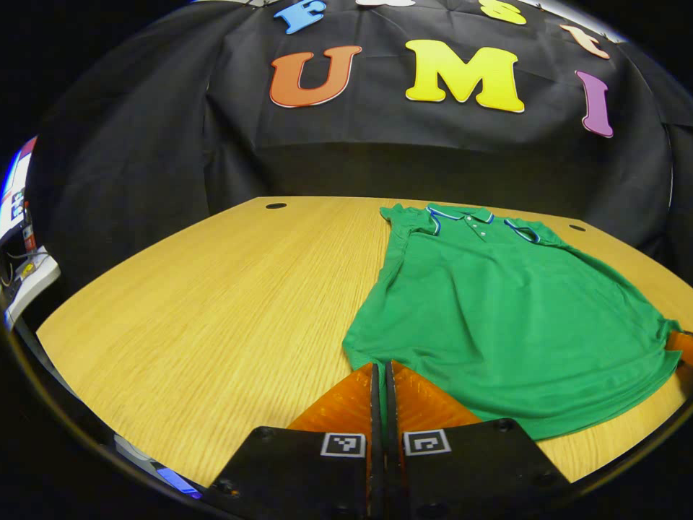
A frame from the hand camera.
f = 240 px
[INFO] distance from camera to point column 205, row 264: 27.9cm.
[INFO] depth to point column 516, row 140: 44.4cm.
[INFO] depth of the wooden table @ column 218, row 289: 22.4cm.
